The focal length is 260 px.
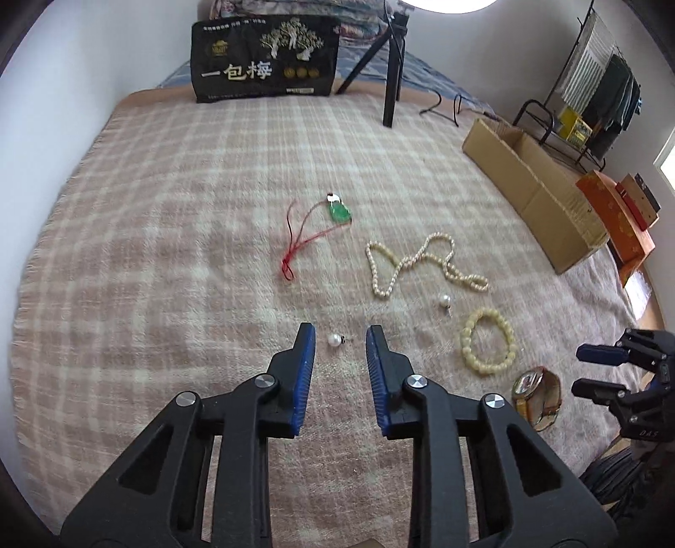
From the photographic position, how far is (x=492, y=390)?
0.534 feet

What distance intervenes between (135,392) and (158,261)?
102 mm

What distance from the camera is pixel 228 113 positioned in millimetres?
301

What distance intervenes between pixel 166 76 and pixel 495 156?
812 mm

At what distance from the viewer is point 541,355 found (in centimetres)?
18.4

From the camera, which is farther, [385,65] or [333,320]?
[385,65]

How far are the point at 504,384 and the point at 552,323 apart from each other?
10.8cm

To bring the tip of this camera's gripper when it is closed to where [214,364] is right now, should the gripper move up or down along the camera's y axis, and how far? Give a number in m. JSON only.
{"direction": "down", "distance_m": 0.027}

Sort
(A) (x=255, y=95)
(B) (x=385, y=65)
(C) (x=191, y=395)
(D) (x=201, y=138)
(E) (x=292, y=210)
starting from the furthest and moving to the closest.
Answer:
(B) (x=385, y=65), (A) (x=255, y=95), (D) (x=201, y=138), (E) (x=292, y=210), (C) (x=191, y=395)

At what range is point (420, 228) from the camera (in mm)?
236

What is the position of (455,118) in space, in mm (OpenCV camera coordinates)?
(243, -307, 437)

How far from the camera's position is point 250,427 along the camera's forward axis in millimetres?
58

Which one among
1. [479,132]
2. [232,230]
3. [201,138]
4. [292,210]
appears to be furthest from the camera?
[479,132]

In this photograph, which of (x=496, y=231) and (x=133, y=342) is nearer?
(x=133, y=342)

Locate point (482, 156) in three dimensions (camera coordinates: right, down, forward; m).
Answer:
(0.214, -0.163, 0.319)

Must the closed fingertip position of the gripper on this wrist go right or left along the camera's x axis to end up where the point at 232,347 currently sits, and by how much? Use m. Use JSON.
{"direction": "left", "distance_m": 0.067}

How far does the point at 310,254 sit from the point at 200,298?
0.089m

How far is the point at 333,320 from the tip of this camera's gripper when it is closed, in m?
0.044

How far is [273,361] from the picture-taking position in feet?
0.304

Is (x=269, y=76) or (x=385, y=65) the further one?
(x=385, y=65)

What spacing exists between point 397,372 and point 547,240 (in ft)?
1.010

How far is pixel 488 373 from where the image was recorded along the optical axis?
0.169 metres

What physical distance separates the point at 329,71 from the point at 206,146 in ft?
0.801

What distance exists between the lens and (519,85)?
1.326 metres

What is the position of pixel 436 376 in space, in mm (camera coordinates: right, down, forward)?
(70, 78, 164)

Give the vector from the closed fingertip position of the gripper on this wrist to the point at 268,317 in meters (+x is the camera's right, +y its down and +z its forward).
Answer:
(-0.046, -0.001, 0.035)

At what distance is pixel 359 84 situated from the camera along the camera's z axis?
43.6 cm
